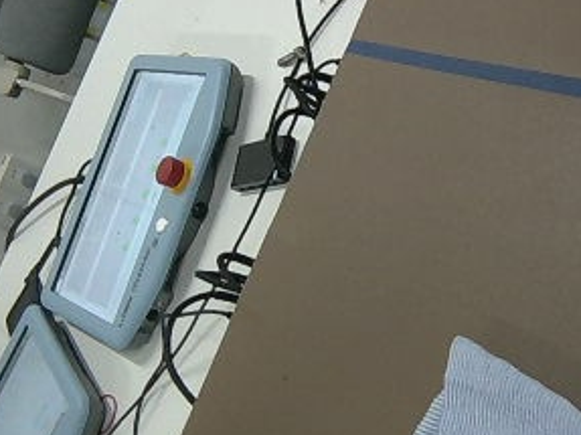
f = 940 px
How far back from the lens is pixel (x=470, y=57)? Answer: 0.546 m
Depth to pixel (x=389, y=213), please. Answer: 0.557 m
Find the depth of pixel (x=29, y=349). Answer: 1.050 m
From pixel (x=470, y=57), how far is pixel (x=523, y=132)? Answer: 0.074 m
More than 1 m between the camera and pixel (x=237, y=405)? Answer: no
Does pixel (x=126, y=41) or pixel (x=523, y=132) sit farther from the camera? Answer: pixel (x=126, y=41)
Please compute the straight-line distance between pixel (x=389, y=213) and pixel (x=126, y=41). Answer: 0.732 m
